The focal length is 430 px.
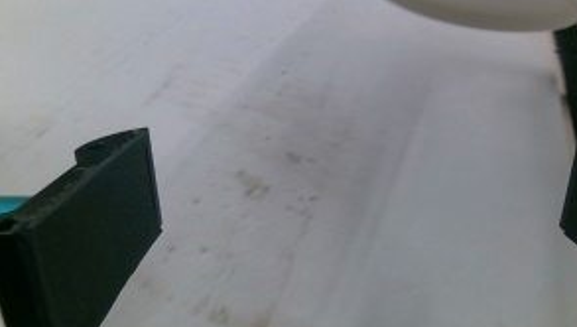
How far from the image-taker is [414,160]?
0.25 meters

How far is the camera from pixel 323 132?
0.26 metres

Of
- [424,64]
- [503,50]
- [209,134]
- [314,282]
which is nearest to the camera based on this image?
[314,282]

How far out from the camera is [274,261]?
194mm

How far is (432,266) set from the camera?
0.20 metres

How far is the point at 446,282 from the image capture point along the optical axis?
0.633ft

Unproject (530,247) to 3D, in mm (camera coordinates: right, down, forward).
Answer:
(124, 43, 211)

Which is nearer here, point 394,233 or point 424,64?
point 394,233

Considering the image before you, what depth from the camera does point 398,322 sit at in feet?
0.58

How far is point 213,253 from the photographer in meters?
0.20

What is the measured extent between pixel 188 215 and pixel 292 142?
0.247 ft

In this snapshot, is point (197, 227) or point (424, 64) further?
point (424, 64)

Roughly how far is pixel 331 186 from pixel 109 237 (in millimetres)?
161

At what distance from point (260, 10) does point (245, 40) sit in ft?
0.18

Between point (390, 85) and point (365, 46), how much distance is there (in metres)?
0.06

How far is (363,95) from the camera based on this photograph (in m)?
0.29

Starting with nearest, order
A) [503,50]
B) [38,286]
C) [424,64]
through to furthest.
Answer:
[38,286] → [424,64] → [503,50]

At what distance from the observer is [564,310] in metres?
0.19

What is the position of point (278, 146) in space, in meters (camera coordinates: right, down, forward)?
(-0.005, -0.010, 0.248)

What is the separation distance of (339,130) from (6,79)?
0.676 ft

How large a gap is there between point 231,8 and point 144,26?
0.07 m

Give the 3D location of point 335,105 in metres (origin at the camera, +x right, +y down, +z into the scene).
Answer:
(0.032, -0.039, 0.281)

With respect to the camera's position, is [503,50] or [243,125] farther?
[503,50]
